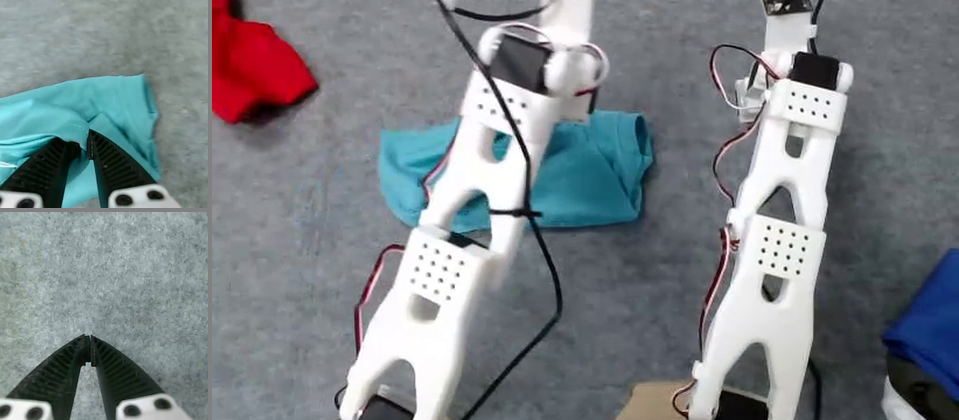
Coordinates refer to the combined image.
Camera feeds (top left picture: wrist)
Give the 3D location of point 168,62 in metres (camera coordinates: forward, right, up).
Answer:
(0.237, 0.075, 0.049)

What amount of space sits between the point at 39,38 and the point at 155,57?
136mm

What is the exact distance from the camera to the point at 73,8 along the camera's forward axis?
22.6 cm

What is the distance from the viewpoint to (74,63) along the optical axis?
22.5 cm

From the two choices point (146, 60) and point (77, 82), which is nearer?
point (77, 82)

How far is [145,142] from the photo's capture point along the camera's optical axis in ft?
0.650

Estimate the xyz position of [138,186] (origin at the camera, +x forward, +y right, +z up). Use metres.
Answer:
(0.082, 0.014, -0.034)

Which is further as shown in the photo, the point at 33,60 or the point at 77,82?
the point at 33,60

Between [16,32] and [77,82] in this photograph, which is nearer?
[77,82]

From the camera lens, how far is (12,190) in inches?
3.05

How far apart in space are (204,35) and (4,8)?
23.6cm

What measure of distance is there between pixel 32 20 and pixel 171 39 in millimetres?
163

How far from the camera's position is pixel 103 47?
9.00 inches

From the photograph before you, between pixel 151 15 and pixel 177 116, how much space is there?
4.85 inches

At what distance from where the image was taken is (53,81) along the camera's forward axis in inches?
8.72

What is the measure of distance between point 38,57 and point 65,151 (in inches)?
5.87

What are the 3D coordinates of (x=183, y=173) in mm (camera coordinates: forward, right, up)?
(236, 91, -81)

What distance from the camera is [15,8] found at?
0.219 meters

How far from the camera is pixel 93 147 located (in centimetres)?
11.2

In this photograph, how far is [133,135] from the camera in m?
0.196

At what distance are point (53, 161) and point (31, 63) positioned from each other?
15.5 cm
